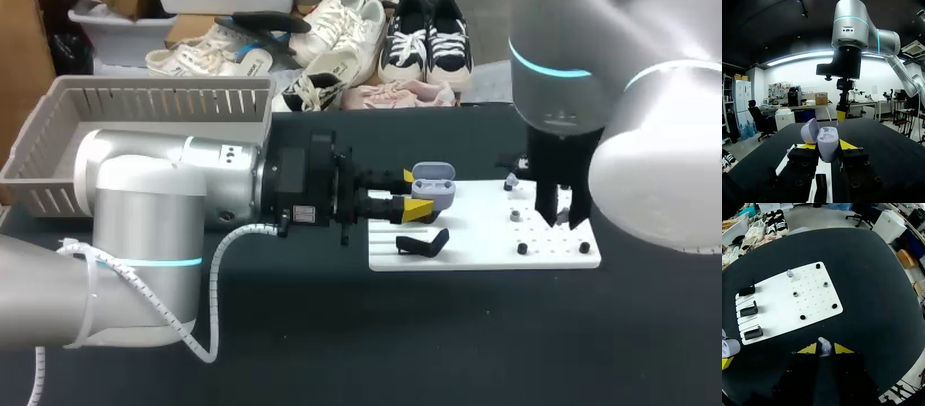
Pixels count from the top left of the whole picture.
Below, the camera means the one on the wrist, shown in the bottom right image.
Question: Tell me the distance from the viewpoint to the white board at column 789, row 301.
Answer: 235 millimeters

Question: Distance between the white board at column 789, row 301 and the point at column 901, row 291 please
Answer: 398 millimeters

Question: how far away is the point at column 823, row 273 from the camera in this shot
Answer: 263 millimeters

Question: The point at column 880, row 311 and the point at column 875, row 262: how much farther off is the second one?
Answer: 45 millimeters

